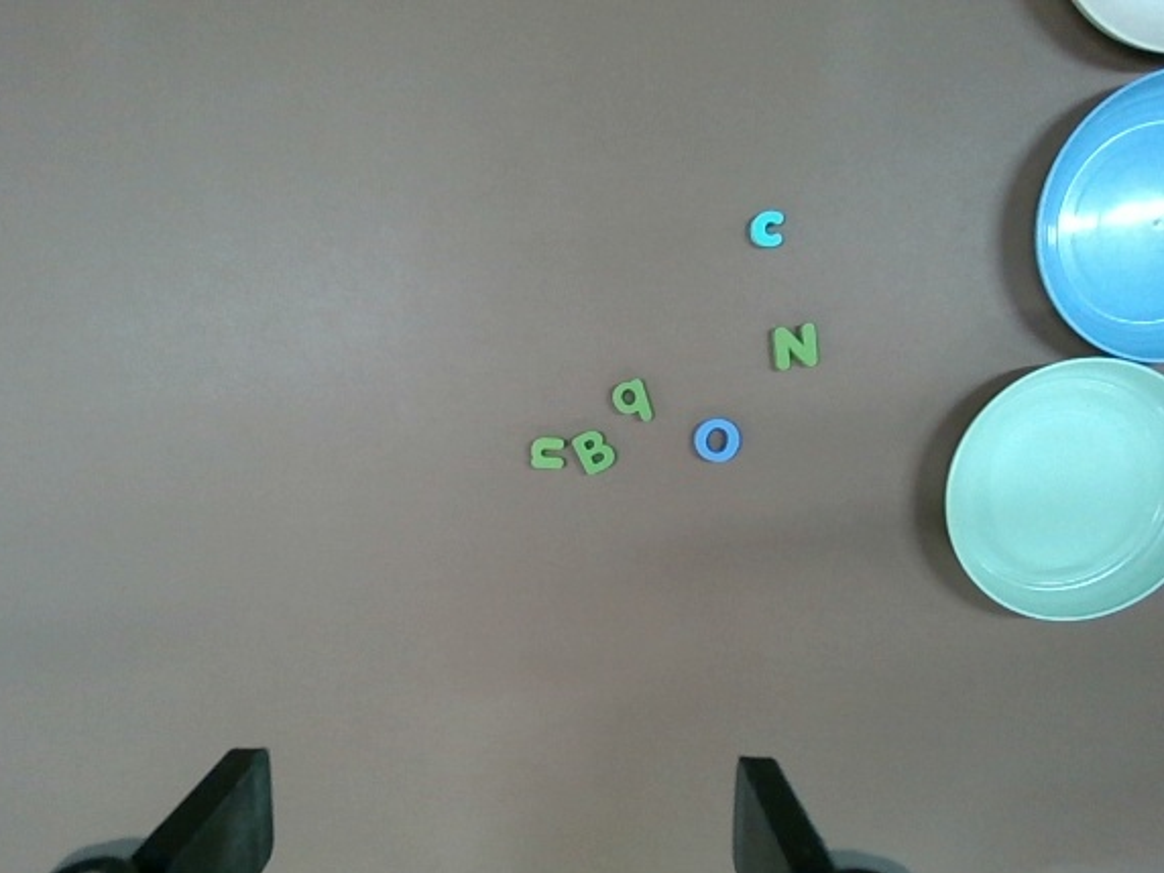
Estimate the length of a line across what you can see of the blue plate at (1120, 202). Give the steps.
Actual span ~ 17.8 cm
Edges: (1117, 92), (1117, 355)
Span in pixels = 355 - 92 = 263 px
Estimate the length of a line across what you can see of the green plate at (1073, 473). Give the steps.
Actual span ~ 19.7 cm
Edges: (1072, 361), (1072, 619)
Span in pixels = 619 - 361 = 258 px
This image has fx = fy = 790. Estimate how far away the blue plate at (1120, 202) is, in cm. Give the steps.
Distance from the camera = focal length * actual span / span in pixels = 790 * 17.8 / 263 = 53.5 cm
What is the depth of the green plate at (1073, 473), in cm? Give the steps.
Distance from the camera = focal length * actual span / span in pixels = 790 * 19.7 / 258 = 60.3 cm
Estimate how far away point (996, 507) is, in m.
0.598
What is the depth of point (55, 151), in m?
0.569
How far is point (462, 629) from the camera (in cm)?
63.3
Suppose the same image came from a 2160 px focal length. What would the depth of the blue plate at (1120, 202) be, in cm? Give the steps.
Distance from the camera = focal length * actual span / span in pixels = 2160 * 17.8 / 263 = 146.2 cm
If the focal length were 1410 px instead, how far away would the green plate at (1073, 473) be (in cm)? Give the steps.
Distance from the camera = focal length * actual span / span in pixels = 1410 * 19.7 / 258 = 107.7 cm
